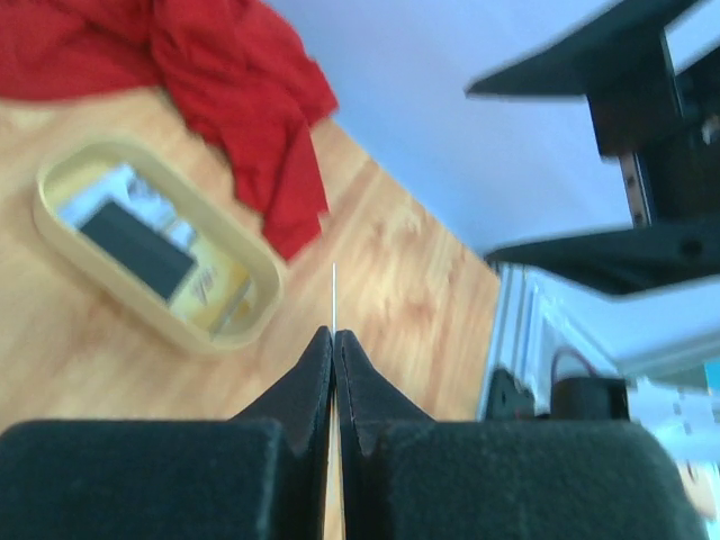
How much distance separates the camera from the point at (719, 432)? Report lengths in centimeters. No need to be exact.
40
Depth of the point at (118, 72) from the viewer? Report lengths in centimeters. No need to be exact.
44
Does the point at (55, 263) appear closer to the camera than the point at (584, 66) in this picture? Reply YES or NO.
NO
